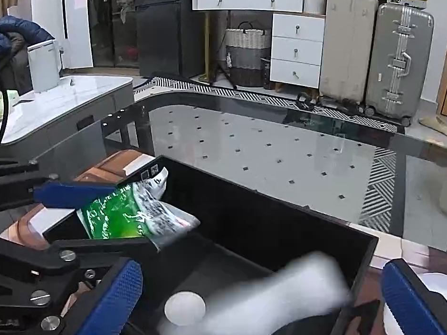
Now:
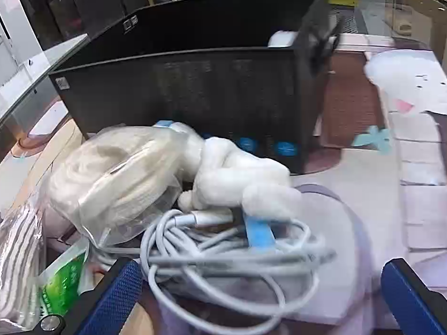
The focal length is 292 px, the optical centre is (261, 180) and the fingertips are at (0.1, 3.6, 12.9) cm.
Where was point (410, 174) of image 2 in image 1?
out of view
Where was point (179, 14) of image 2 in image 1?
[212, 192]
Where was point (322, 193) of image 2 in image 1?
out of view
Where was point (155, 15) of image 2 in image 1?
[186, 182]
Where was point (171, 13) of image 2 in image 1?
[205, 187]
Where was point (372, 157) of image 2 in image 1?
out of view
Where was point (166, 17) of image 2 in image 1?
[199, 189]
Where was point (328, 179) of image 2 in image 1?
out of view
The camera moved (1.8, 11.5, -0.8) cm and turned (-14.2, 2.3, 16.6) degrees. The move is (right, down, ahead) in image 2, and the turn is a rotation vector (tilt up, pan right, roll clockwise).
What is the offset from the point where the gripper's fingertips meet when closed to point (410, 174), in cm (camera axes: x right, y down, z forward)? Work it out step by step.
Same point in image 1: out of view, so can't triangulate
Depth: about 15.1 cm
Right of the camera: about 8.5 cm
Down from the camera: about -0.4 cm
Offset = (right, down, depth) - fingertips = (8.5, -0.4, 15.1) - (0.1, 3.6, 12.9) = (8.4, -4.0, 2.2) cm
Is that point where the fingertips would close? no
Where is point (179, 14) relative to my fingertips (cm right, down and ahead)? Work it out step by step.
Same point in image 1: (212, 192)
Lens distortion: too large to triangulate
Depth: about 21.7 cm
Right of the camera: about -7.2 cm
Down from the camera: about -14.5 cm
Offset = (right, down, depth) - fingertips = (-7.2, -14.5, 21.7) - (0.1, 3.6, 12.9) = (-7.3, -18.1, 8.8) cm
Is that point where the fingertips would close? no
